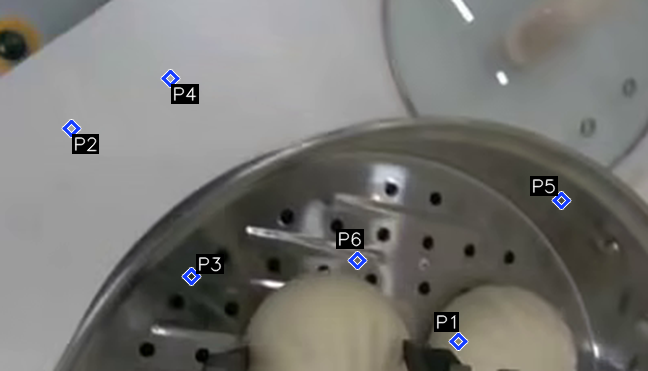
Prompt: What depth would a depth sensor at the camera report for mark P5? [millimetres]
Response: Roughly 249mm

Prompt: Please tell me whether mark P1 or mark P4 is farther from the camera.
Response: Mark P4

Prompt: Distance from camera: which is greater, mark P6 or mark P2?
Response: Mark P2

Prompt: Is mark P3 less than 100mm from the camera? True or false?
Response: False

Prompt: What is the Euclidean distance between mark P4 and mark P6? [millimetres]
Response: Roughly 211mm

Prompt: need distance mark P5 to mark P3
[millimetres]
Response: Roughly 172mm

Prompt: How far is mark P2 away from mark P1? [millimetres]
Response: Roughly 287mm

